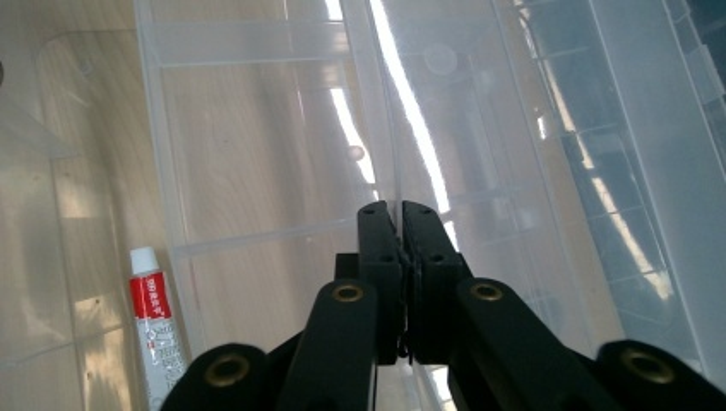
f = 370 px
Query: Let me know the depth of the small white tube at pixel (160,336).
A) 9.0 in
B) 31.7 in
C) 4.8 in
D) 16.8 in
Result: A
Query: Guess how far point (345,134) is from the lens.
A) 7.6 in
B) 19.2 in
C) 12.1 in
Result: C
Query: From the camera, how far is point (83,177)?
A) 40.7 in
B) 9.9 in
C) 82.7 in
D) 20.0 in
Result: B
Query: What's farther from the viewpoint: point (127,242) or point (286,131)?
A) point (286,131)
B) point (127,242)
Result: A
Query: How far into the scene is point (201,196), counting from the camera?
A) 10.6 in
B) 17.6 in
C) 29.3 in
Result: A
